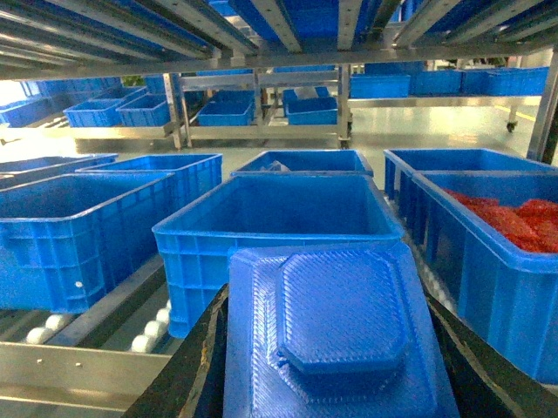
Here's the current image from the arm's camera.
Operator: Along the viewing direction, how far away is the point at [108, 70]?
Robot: The depth is 121.0 cm.
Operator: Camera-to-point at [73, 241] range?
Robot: I'd say 51.8 cm.
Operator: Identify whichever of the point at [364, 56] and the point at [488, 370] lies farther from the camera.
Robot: My answer is the point at [364, 56].
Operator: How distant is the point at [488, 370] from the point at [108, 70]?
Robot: Roughly 142.7 cm.
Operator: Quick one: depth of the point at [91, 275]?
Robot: I'd say 55.6 cm.
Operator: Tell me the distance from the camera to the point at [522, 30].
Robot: Roughly 86.6 cm from the viewpoint.
